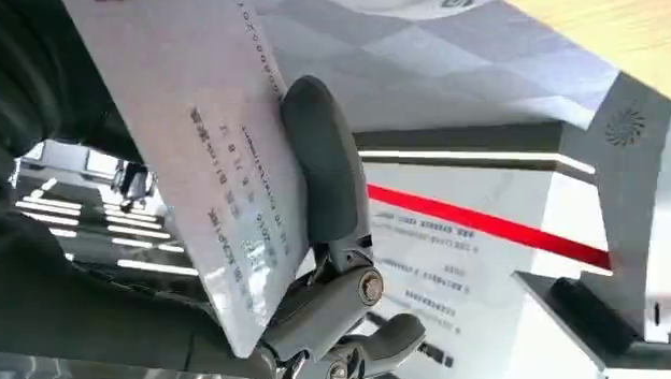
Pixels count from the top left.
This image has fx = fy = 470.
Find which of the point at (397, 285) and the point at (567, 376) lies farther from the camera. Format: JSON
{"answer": "point at (397, 285)"}
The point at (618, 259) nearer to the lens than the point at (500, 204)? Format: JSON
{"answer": true}
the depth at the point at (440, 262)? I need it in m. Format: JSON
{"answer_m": 3.7}
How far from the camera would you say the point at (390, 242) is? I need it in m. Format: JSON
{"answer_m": 4.2}
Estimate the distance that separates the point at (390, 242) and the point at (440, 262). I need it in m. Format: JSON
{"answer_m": 0.7}
